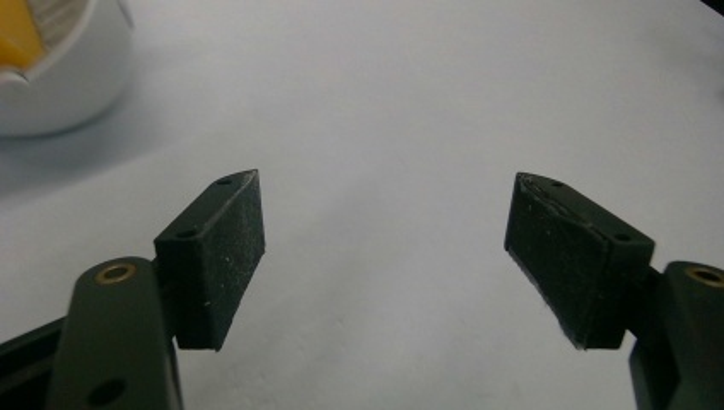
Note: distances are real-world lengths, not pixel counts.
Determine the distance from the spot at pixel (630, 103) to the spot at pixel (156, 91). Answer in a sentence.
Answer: The spot at pixel (630, 103) and the spot at pixel (156, 91) sit about 336mm from each other.
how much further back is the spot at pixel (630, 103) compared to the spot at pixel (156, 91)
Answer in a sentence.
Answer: Seen from the camera, the spot at pixel (630, 103) lies further off than the spot at pixel (156, 91) by about 96mm.
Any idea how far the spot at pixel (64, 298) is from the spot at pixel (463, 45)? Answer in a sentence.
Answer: A string stretched from the spot at pixel (64, 298) to the spot at pixel (463, 45) would measure 283mm.
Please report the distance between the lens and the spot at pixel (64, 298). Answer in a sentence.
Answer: The camera sees the spot at pixel (64, 298) at a depth of 139mm.
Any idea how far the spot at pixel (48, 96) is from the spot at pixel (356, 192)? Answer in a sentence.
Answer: The distance of the spot at pixel (48, 96) from the spot at pixel (356, 192) is about 131mm.
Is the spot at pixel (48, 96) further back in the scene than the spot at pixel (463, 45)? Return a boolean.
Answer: false
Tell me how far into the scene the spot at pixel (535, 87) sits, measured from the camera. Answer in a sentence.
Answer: Relative to the camera, the spot at pixel (535, 87) sits at a depth of 272mm.
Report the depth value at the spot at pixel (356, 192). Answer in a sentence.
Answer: The camera is separated from the spot at pixel (356, 192) by 192mm.
